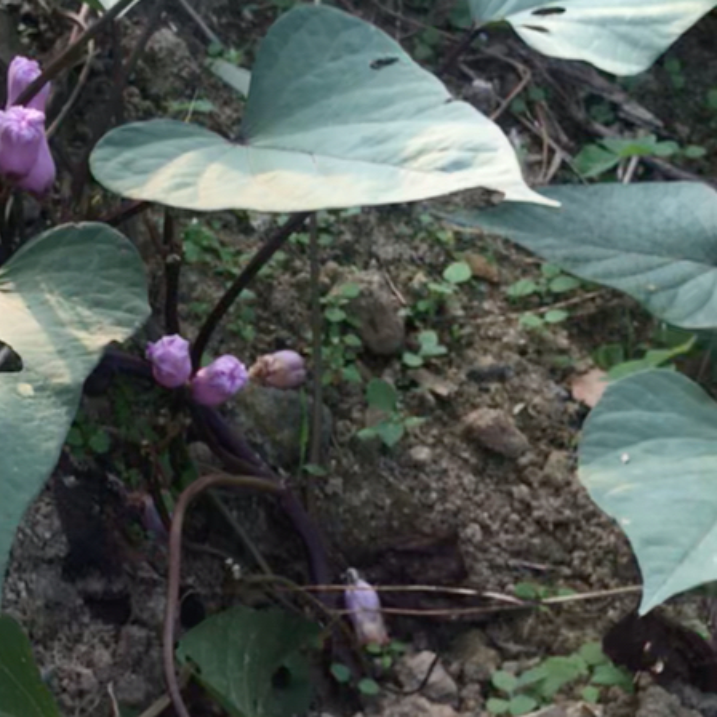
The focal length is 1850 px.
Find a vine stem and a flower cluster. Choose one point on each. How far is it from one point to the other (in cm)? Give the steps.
Vine stem: pixel (244, 284), depth ~ 60.4 cm
Flower cluster: pixel (220, 372), depth ~ 60.0 cm
Offset across the image ~ 3.0 cm
Depth offset = 60.4 - 60.0 = 0.4 cm
Straight-line distance = sqrt(offset across the image**2 + depth offset**2) = sqrt(3.0**2 + 0.4**2) = 3.0 cm
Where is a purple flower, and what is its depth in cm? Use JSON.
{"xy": [23, 148], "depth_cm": 56.4}
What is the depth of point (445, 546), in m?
0.658
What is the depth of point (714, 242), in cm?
57.3
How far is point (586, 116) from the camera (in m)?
0.820
